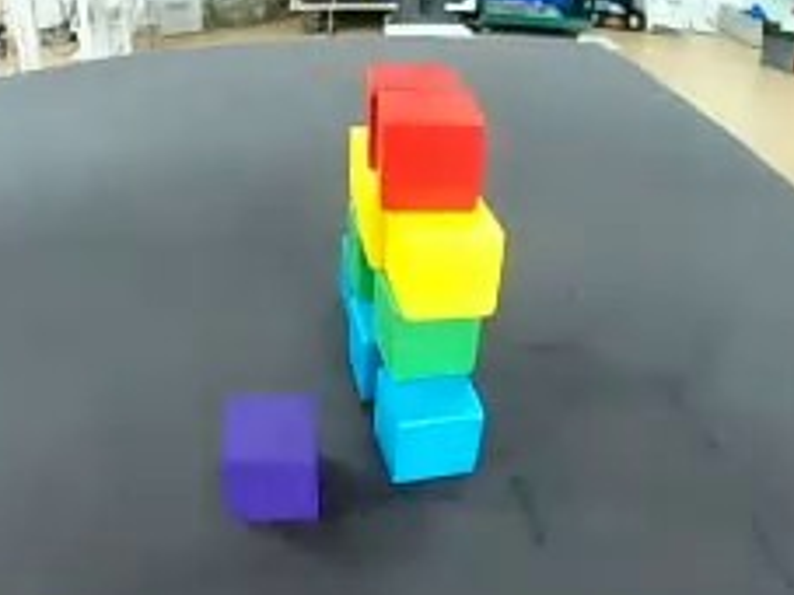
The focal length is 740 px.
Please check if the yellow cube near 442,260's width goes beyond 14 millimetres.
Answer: Yes.
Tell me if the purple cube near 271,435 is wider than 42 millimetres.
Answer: No.
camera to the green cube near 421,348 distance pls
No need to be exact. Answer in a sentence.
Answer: The camera is separated from the green cube near 421,348 by 241 millimetres.
